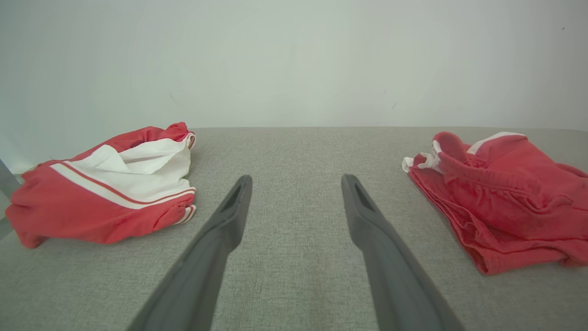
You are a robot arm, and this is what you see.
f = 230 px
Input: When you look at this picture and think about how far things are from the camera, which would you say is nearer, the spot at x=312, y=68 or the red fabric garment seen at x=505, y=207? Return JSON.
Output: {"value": "red fabric garment seen at x=505, y=207"}
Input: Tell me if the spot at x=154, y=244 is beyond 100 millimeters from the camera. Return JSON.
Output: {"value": true}
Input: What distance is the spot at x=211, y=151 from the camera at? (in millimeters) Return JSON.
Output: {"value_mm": 357}
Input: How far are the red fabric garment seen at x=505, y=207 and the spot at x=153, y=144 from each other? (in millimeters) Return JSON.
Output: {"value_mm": 366}
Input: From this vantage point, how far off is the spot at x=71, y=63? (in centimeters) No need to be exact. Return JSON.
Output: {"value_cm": 54}
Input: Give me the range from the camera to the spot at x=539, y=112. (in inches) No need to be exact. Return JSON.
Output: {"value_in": 23}
